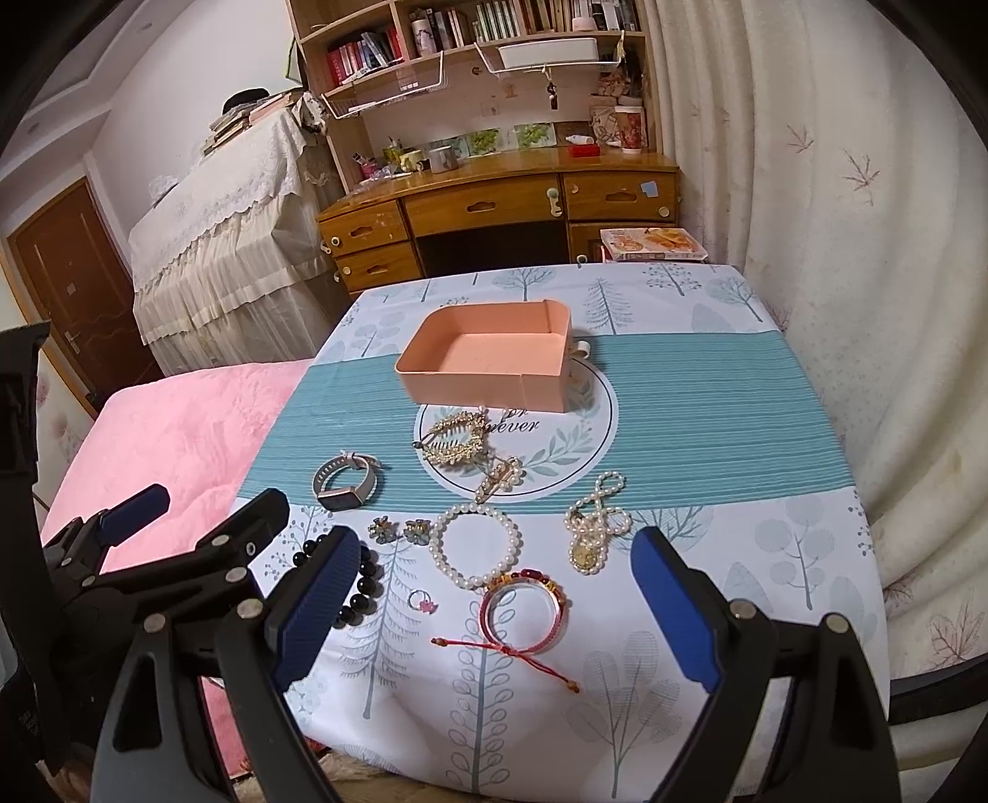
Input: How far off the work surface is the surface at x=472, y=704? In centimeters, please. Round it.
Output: 0
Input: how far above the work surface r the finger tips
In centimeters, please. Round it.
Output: 16
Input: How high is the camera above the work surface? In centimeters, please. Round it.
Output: 27
